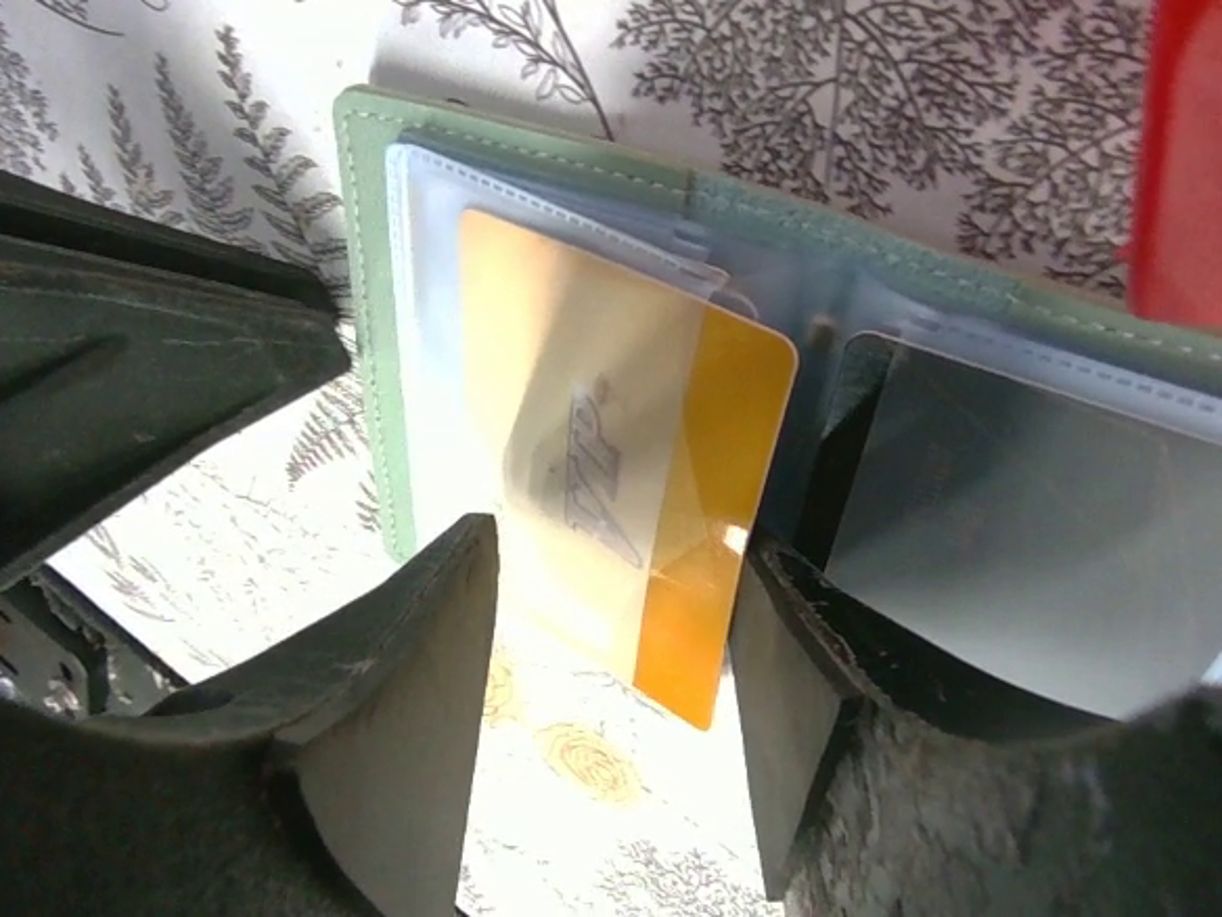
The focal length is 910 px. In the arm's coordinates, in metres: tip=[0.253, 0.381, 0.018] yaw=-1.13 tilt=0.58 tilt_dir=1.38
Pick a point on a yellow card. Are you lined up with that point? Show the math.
Yellow card: at (597, 392)
Where the gripper would land: (610, 535)
Error right in the image ≈ -0.002 m
Error up in the image ≈ 0.026 m
Image right, in the arm's axes = (cos(yaw), sin(yaw)) = (cos(-1.13), sin(-1.13)) = (0.427, -0.904)
Image up, in the arm's axes = (-sin(yaw), cos(yaw)) = (0.904, 0.427)
Move = error right × image right + error up × image up = -0.002 × (0.427, -0.904) + 0.026 × (0.904, 0.427) = (0.023, 0.013) m
Goal = tip + move = (0.253, 0.381) + (0.023, 0.013) = (0.276, 0.394) m
Distance to move = √(0.023² + 0.013²) = 0.026 m
Lined up (within 0.02 m)? 0.026 ≥ 0.02, so no
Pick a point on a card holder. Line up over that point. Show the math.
Card holder: at (369, 292)
Where the gripper would land: (610, 535)
Error right in the image ≈ -0.052 m
Error up in the image ≈ 0.030 m
Image right, in the arm's axes = (cos(yaw), sin(yaw)) = (cos(-1.13), sin(-1.13)) = (0.427, -0.904)
Image up, in the arm's axes = (-sin(yaw), cos(yaw)) = (0.904, 0.427)
Move = error right × image right + error up × image up = -0.052 × (0.427, -0.904) + 0.030 × (0.904, 0.427) = (0.005, 0.060) m
Goal = tip + move = (0.253, 0.381) + (0.005, 0.060) = (0.258, 0.441) m
Distance to move = √(0.005² + 0.060²) = 0.060 m
Lined up already (within 0.02 m)? 0.060 ≥ 0.02, so no
